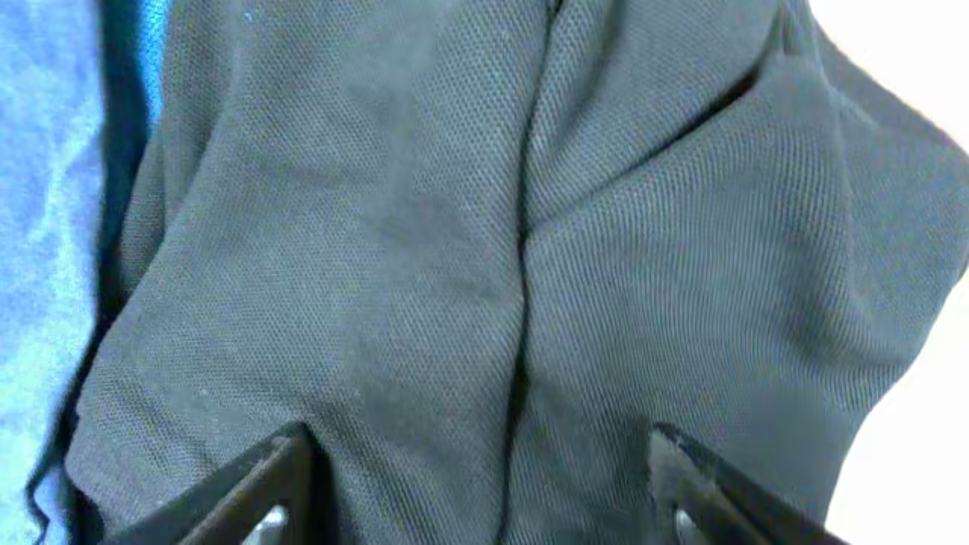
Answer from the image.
the navy garment at (530, 226) approach depth from the fingertips:
1.1 cm
planar gripper move to the navy garment at (530, 226):
right 0.9 cm, up 4.1 cm
